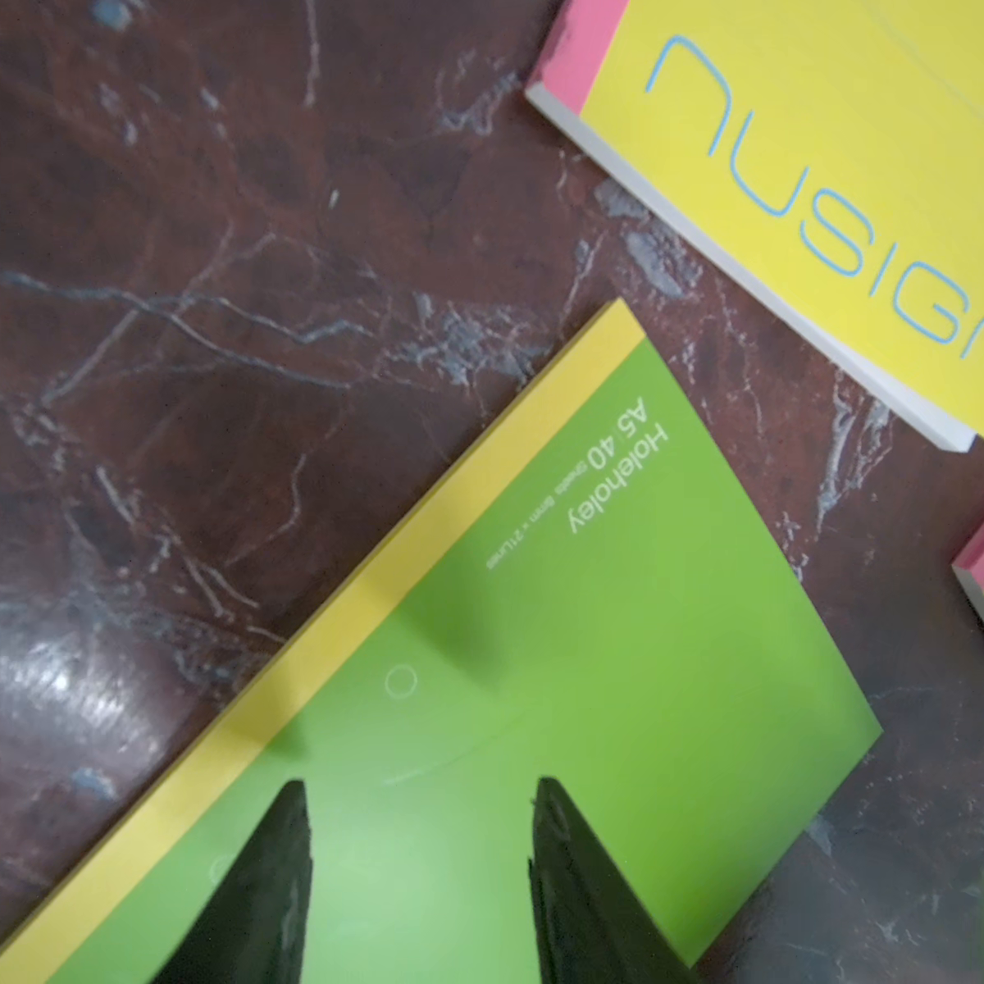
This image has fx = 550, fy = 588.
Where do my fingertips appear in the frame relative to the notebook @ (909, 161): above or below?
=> below
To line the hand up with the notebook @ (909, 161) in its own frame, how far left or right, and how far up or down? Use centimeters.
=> 10.9 to the right, then 9.4 up
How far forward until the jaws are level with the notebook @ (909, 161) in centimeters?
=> 7.6
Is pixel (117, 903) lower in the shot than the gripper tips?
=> yes
